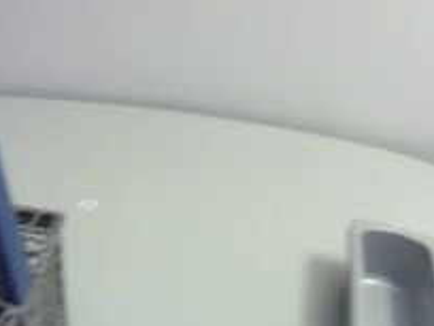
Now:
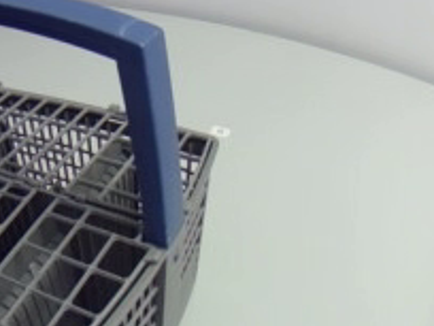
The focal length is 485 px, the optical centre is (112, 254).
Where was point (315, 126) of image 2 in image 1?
[175, 187]
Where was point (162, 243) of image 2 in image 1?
[16, 301]
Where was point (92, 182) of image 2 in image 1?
out of view
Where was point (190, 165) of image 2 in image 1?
[46, 237]
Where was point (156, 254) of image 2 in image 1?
[12, 310]
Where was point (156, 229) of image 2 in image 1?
[9, 290]
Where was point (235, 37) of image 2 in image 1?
[103, 114]
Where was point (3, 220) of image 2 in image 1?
out of view
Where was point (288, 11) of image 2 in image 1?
[150, 83]
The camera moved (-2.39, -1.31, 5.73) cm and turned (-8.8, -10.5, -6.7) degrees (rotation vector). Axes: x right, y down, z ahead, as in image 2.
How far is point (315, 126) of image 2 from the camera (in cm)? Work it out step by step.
In image 1: (175, 187)
Lens distortion: too large to triangulate
Depth ~ 44.9 cm
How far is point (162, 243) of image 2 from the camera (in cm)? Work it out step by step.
In image 1: (16, 301)
Lens distortion: small
With the camera's turn undone = (16, 301) rotated by (8.8, 10.5, 6.7) degrees = (106, 220)
Disparity in x = 106 - 162 = -56 px
Pixels from centre = 106 - 112 = -6 px
Depth = (focal length * move right - pixels from centre * move ahead) / disparity = (485 * (-2.39) - (-6) * 5.73) / (-56) = (-1159.15 - (-34.38)) / (-56) = -1124.77 / (-56) = 20.1 cm
